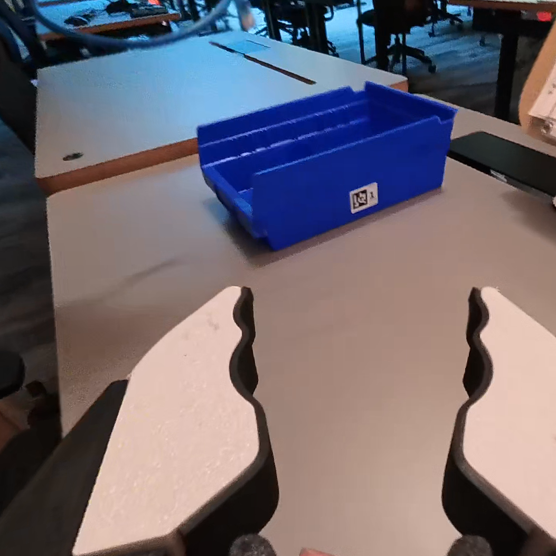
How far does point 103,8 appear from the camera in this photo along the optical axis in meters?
3.256

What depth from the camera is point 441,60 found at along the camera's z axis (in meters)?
3.967

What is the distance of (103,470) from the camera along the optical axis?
7.5 cm

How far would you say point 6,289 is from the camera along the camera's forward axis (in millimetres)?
2082

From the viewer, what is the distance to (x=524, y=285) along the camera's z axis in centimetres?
38.9

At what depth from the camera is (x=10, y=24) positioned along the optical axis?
2.895 meters

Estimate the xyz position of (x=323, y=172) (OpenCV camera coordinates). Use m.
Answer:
(0.059, -0.117, 0.492)

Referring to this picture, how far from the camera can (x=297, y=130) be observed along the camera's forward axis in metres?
0.673

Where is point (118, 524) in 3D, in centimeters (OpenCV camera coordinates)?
(-2.2, 3.7, 6.6)

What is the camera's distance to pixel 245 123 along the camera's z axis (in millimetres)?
649

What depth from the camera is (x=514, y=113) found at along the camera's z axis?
8.600 feet
